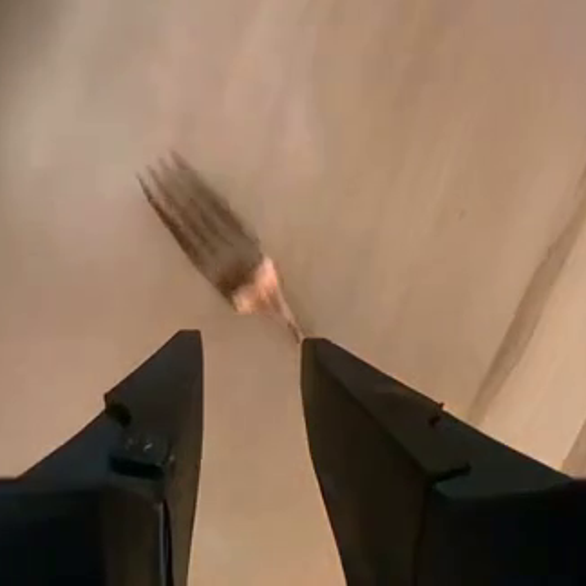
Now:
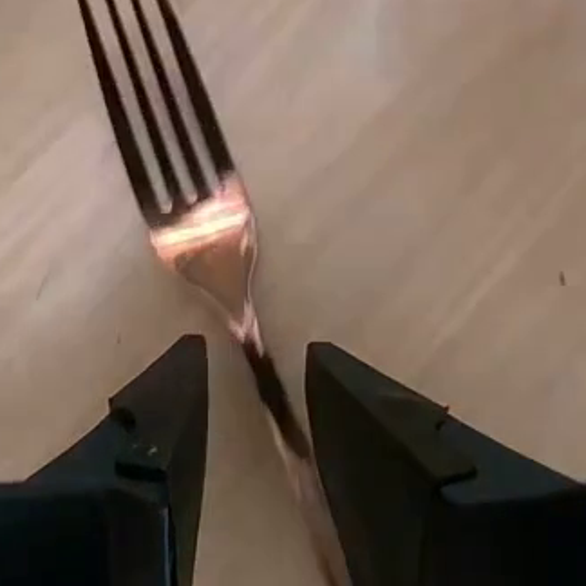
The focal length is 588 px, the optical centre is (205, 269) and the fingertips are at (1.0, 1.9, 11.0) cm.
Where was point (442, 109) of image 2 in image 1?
[357, 160]
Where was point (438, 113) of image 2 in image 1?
[355, 162]
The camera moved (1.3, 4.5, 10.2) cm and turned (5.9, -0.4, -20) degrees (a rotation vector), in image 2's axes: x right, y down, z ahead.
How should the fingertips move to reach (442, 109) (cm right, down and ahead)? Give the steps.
In image 1: (357, 160)
Lens distortion: small
With the camera's turn undone = (357, 160) rotated by (-5.9, 0.4, 20) degrees = (377, 279)
Parallax in y = 279 - 109 = 170 px
Pixels from centre = 279 - 269 = 10 px
Depth = (focal length * move down - pixels from centre * move ahead) / parallax = (588 * 4.5 - 10 * 10.2) / 170 = (2646 - 102) / 170 = 2544 / 170 = 15.0 cm
Right of the camera = (x - centre x) * depth / focal length = (442 - 205) * 15.0 / 588 = 6.0 cm
Down from the camera = (y - centre y) * depth / focal length = (109 - 269) * 15.0 / 588 = -4.1 cm
From the fingertips = (right, down, depth) - fingertips = (6.0, -4.1, 15.0) - (1.0, 1.9, 11.0) = (5.0, -6.0, 4.0) cm
If I closed now, would that point be between the fingertips? no
